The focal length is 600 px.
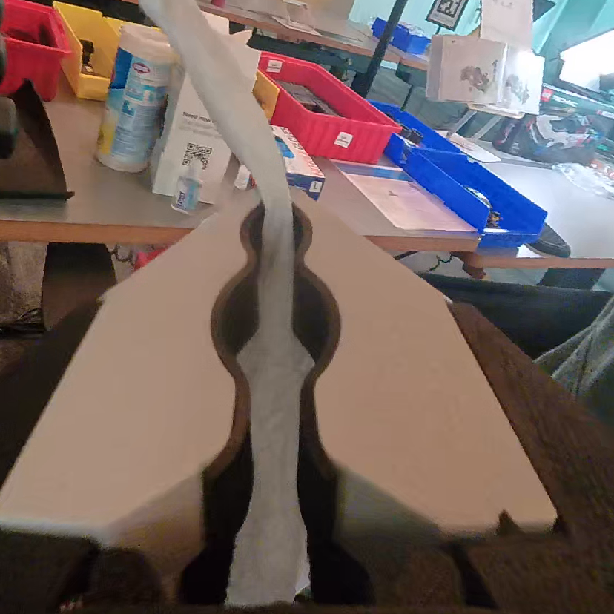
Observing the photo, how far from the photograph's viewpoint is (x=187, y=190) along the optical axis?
87.4 centimetres

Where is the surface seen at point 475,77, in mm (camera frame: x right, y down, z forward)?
(518, -722, 1806)

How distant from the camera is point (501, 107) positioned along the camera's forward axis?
75.48 inches

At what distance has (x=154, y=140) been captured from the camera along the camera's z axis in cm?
92.7

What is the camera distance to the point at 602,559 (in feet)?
0.216

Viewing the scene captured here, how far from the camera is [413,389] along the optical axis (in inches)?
3.27

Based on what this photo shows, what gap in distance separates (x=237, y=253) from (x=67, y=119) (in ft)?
3.413

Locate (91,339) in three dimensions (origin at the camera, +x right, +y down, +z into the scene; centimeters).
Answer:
(-3.2, 0.4, 8.8)

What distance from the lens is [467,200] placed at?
1.281 m

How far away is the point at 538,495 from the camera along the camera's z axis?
0.071 meters

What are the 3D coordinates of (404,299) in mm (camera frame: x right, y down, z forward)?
(16, -2, 98)

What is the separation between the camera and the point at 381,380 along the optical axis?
8.4 centimetres

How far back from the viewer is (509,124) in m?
2.128
